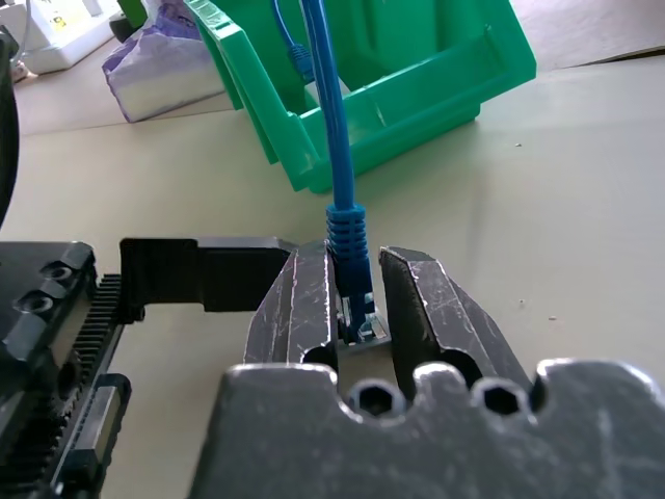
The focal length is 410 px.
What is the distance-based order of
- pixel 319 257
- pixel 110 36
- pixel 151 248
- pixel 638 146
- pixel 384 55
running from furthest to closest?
pixel 110 36 → pixel 384 55 → pixel 638 146 → pixel 151 248 → pixel 319 257

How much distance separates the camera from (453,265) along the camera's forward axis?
0.499ft

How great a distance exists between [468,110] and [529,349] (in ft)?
0.43

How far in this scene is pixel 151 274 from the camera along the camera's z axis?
0.12m

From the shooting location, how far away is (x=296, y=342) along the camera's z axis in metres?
0.06

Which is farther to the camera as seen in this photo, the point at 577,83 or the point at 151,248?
the point at 577,83

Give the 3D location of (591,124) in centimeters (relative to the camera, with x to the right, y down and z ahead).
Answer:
(12.3, -5.8, 18.9)

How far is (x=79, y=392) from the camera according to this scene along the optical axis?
9.0 centimetres

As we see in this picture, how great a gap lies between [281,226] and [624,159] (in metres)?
0.15

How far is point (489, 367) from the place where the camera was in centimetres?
6.2

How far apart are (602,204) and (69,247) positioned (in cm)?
17.5

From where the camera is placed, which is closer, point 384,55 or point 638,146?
point 638,146

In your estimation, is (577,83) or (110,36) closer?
(577,83)

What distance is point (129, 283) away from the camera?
12.1cm

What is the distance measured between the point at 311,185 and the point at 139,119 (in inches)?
8.84

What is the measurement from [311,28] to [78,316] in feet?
0.26

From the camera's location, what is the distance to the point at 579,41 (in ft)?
0.79

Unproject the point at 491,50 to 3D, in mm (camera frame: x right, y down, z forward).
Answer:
(73, -88, 180)

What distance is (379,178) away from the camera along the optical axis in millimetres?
203

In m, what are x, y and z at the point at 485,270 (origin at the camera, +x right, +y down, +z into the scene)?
(0.057, 0.007, 0.147)

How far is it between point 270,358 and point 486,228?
12.5cm

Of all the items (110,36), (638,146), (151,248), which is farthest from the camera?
(110,36)

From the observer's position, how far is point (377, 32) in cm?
27.0
